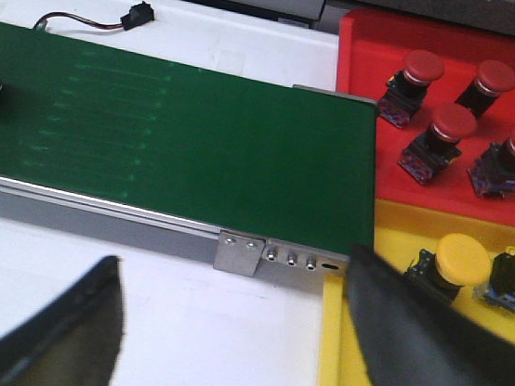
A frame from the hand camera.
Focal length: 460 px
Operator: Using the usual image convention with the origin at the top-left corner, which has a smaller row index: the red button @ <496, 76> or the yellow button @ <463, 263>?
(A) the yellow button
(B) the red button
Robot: B
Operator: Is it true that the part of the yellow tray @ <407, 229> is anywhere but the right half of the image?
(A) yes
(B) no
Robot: B
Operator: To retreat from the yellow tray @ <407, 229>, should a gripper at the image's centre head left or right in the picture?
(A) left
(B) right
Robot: A
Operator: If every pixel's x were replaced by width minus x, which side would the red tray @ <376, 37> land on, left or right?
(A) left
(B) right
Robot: A
